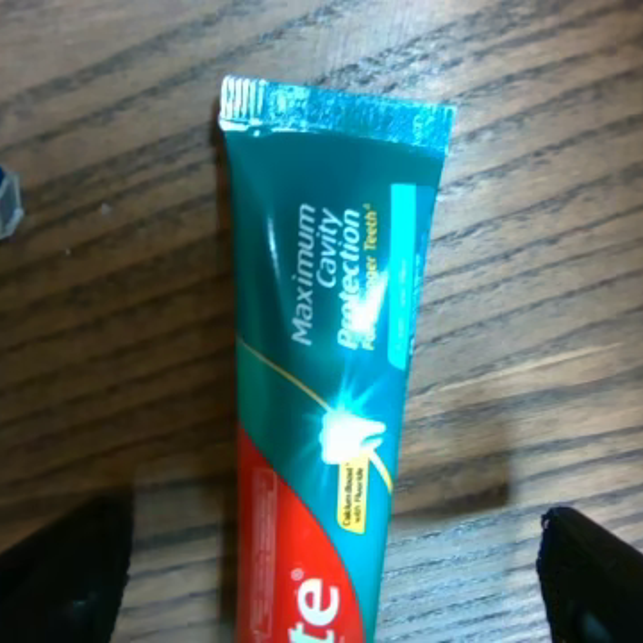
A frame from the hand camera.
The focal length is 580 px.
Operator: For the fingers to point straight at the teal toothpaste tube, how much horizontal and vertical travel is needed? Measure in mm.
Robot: 1 to the right, 57 up
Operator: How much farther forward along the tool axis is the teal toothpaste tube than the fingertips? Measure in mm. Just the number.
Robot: 16
